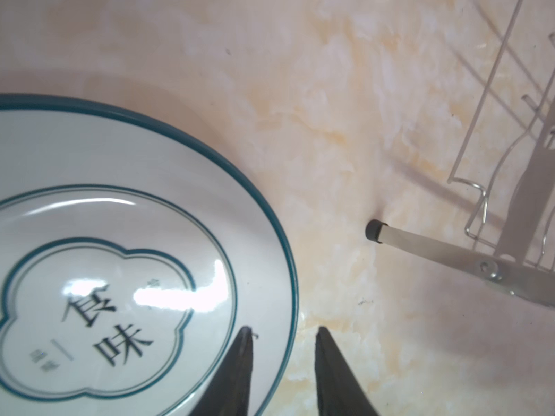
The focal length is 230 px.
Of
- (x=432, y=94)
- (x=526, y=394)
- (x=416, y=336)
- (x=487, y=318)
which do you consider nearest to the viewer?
(x=432, y=94)

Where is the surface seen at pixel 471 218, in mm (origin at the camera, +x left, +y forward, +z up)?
(-191, 224, -10)

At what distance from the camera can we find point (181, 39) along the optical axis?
113 millimetres

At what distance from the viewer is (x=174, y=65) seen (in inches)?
4.48

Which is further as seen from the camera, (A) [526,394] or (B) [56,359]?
(A) [526,394]

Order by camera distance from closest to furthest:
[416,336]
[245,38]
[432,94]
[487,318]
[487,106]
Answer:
[245,38] < [432,94] < [487,106] < [416,336] < [487,318]

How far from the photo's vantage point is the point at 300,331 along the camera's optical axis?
17.5 cm

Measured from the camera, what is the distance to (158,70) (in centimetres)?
11.2

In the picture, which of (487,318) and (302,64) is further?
(487,318)

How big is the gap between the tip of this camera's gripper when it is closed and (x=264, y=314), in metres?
0.058

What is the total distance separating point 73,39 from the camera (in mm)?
99

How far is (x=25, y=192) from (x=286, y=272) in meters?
0.125

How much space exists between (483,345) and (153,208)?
1.344 feet

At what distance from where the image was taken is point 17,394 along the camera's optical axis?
0.362 feet

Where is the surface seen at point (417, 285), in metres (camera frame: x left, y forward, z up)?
(-0.134, 0.219, -0.070)

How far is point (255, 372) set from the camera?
0.527ft

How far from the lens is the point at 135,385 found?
13.1 cm

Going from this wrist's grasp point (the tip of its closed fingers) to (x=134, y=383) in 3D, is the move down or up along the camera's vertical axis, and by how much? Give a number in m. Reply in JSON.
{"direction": "down", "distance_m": 0.040}

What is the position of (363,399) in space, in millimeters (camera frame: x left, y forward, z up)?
(-22, 60, -46)

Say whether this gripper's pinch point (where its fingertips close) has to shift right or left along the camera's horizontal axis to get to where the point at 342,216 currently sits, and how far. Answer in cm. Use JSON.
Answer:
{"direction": "right", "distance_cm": 4.7}

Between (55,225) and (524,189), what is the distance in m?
0.220

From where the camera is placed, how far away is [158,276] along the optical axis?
0.408 ft

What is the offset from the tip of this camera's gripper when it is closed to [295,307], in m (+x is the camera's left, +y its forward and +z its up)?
(-0.011, 0.062, -0.012)

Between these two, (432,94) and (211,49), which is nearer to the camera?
(211,49)

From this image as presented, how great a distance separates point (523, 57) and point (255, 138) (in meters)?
0.276

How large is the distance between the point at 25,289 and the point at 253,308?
0.355ft
